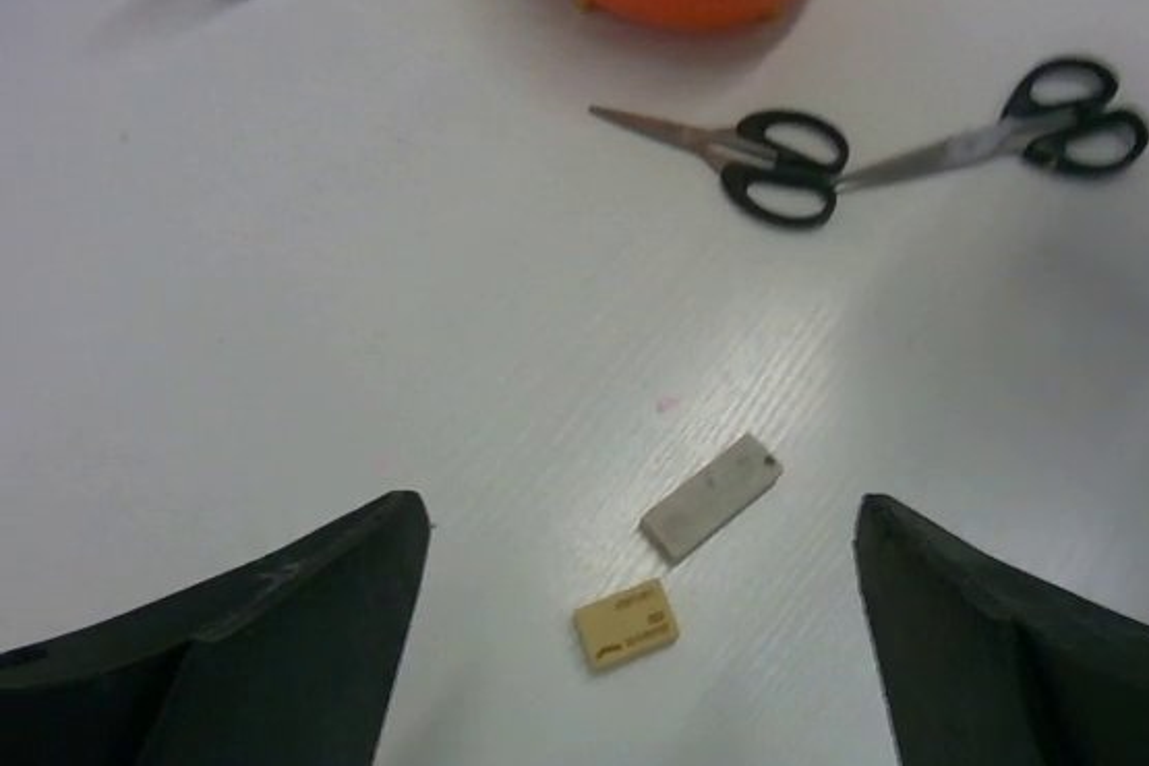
> What does the small beige eraser seen at (x=628, y=626) measure across? Tell me briefly.
Best guess: 2.2 cm.
> What length does the small beige eraser seen at (x=628, y=626) have? Tell me briefly.
Roughly 3.2 cm at its longest.
> I want to know how far the small beige eraser seen at (x=628, y=626) is from the camera. Tell me briefly.
I'd say 27.9 cm.
> Distance of the scissors seen at (x=1042, y=129) from the lens? Tell me briefly.
37.5 cm, roughly.
